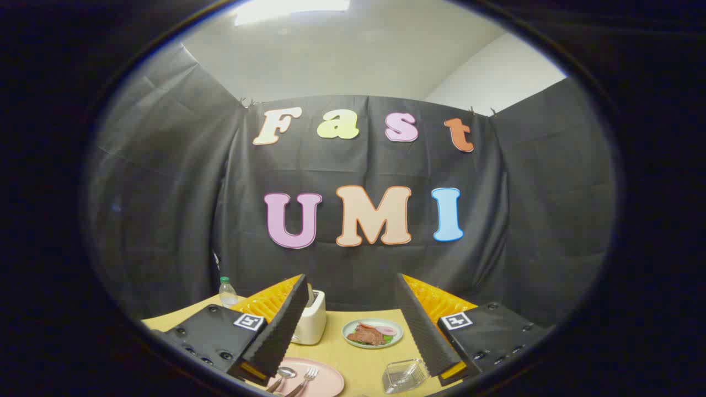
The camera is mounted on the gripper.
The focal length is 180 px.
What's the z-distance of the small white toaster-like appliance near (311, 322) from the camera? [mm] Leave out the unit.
381
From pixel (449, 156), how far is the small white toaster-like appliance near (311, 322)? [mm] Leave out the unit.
1087
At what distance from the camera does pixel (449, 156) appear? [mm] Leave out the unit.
907
